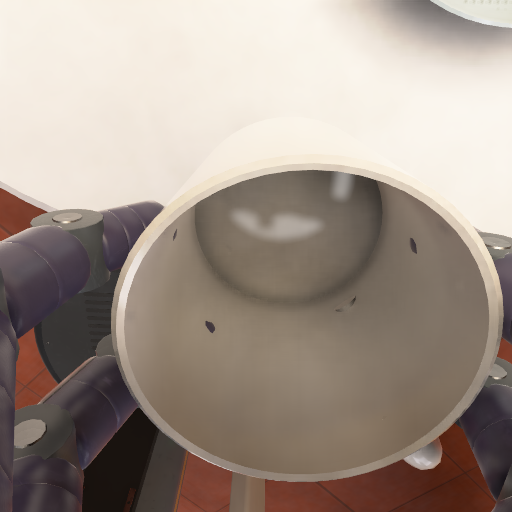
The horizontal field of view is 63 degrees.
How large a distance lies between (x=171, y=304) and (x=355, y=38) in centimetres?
25.3

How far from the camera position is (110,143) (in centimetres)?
33.1

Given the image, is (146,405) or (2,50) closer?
(146,405)

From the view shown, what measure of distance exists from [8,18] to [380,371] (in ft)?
1.11

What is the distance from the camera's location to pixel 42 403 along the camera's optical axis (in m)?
0.11

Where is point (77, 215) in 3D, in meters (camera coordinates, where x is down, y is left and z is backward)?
(-0.012, 0.051, -0.120)

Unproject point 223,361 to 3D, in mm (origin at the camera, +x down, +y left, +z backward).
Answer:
(37, 11, -147)

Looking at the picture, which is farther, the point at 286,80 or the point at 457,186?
the point at 457,186

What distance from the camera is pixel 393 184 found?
0.08 meters

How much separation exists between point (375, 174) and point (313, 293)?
118 millimetres

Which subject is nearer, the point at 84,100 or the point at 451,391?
the point at 451,391

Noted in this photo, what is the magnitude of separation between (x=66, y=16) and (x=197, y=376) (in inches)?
11.33

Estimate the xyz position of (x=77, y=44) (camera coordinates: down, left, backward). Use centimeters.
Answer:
(-15.3, 12.9, -30.2)

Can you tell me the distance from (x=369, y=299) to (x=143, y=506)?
0.75m

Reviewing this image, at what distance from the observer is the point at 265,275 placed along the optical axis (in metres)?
0.19

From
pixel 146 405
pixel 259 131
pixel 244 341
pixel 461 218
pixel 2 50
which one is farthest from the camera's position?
pixel 2 50

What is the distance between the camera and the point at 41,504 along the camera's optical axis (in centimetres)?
8.7

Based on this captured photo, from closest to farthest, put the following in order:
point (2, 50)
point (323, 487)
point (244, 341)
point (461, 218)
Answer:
point (461, 218) < point (244, 341) < point (2, 50) < point (323, 487)

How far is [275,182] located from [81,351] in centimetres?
101.9

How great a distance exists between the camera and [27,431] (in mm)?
103

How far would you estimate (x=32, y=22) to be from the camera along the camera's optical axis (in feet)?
0.97

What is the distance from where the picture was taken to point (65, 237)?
0.358 feet

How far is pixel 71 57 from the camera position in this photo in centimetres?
30.6
